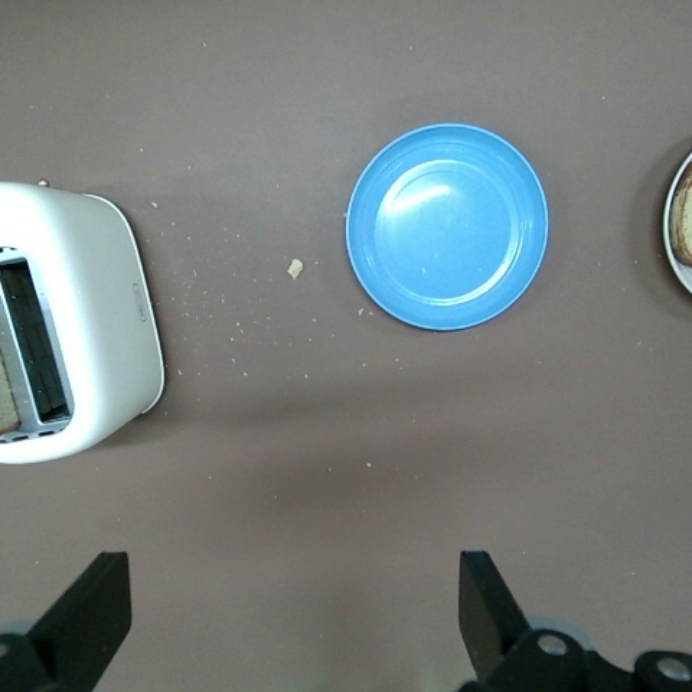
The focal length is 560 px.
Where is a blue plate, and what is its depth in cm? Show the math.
Location: (447, 215)
Edge pixels: (446, 124), (446, 329)
Size in the image = 329 - 124 = 205 px
Physical size ≈ 20.0 cm
Depth = focal length * physical size / size in the image = 560 * 20.0 / 205 = 54.6 cm
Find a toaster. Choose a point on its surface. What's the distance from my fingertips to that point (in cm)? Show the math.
Where the fingertips would meet: pixel (296, 563), depth ≈ 16.4 cm
Toaster: pixel (49, 253), depth ≈ 42.2 cm
Ahead = object depth - fingertip depth = 42.2 - 16.4 = 25.8 cm
Right of the fingertips ≈ -20.4 cm
Down from the fingertips ≈ -13.8 cm
Total distance = sqrt(ahead^2 + right^2 + down^2) = sqrt(25.8^2 + (-20.4)^2 + (-13.8)^2) = 35.7 cm
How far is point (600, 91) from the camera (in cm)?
54.8
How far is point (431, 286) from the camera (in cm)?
57.5
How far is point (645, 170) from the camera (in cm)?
56.0
